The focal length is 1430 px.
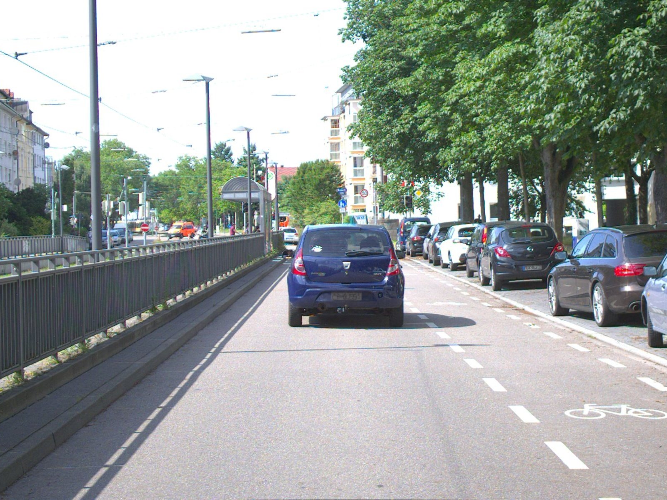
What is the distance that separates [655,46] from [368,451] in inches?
625

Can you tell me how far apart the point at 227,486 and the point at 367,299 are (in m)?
11.7

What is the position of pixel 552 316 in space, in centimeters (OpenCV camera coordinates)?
(366, 110, 2387)

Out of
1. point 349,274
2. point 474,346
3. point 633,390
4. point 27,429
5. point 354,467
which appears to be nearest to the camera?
point 354,467

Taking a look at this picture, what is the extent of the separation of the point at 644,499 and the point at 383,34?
56279mm

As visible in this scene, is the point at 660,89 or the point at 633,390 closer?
the point at 633,390

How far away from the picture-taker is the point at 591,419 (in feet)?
36.4

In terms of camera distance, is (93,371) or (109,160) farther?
(109,160)

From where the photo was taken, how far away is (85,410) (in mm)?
10726

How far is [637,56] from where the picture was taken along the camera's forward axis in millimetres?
24313

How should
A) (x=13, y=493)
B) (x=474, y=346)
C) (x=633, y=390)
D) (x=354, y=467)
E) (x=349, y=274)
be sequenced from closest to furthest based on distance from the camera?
(x=13, y=493)
(x=354, y=467)
(x=633, y=390)
(x=474, y=346)
(x=349, y=274)

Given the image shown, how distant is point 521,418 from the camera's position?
1119cm

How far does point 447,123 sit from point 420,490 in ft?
143

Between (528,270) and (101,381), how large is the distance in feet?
64.9

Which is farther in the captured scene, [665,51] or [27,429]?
[665,51]

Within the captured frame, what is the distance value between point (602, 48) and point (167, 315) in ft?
32.9

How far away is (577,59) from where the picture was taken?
1054 inches

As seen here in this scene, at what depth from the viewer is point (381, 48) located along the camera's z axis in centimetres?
6239

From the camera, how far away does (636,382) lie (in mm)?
13607

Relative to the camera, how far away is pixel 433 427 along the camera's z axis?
10602 mm

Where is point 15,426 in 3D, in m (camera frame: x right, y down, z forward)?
(-2.17, 1.20, 9.77)

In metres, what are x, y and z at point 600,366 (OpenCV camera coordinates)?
(2.80, 1.22, 14.98)

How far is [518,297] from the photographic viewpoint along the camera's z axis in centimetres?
2930
